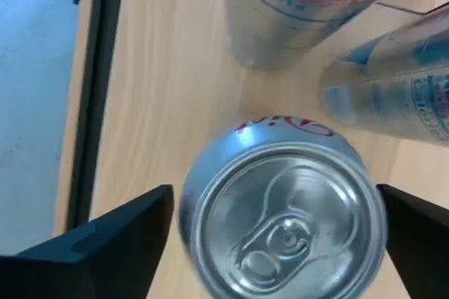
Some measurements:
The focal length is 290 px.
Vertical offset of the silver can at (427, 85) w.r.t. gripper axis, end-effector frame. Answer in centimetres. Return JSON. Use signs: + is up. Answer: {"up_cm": 4.2}
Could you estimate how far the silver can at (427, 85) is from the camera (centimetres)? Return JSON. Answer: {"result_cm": 9.2}
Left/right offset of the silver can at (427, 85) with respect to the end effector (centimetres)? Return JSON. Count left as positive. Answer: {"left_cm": -4.9}
